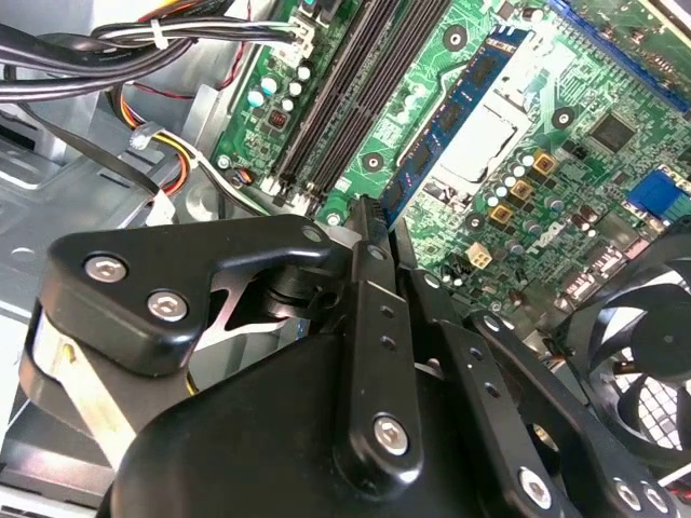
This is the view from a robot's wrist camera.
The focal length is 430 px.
The camera sees the point at x=383, y=201 at a depth of 173 mm.
In the comparison between the point at x=465, y=436 and the point at x=671, y=118, the closer to the camera is the point at x=465, y=436.
The point at x=355, y=108 and the point at x=383, y=201 are 76 mm apart.
With the point at x=472, y=434 set to zero depth, the point at x=632, y=32 sits at 92 mm.
